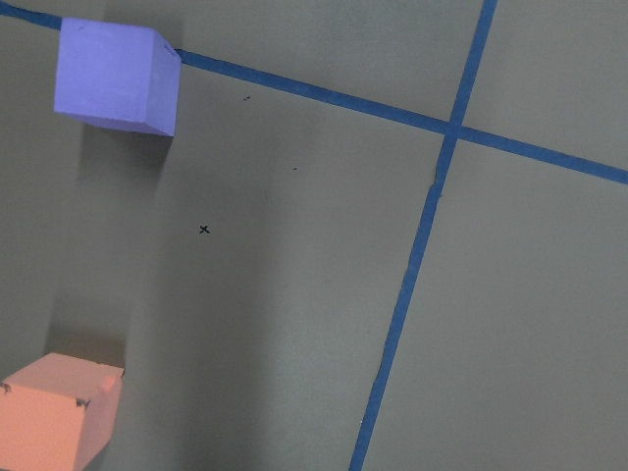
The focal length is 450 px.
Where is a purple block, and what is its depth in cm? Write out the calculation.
Pixel: (119, 71)
Edges: (57, 69), (177, 83)
Apparent size = sqrt((177 - 57)**2 + (83 - 69)**2) = 121 px
True size ~ 7.9 cm
Depth = focal length * true size / apparent size = 450 * 7.9 / 121 = 29.4 cm
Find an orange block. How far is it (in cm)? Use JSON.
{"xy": [60, 401], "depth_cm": 30.0}
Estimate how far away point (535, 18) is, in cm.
34.6
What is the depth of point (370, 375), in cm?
36.2
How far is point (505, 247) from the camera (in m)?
0.357
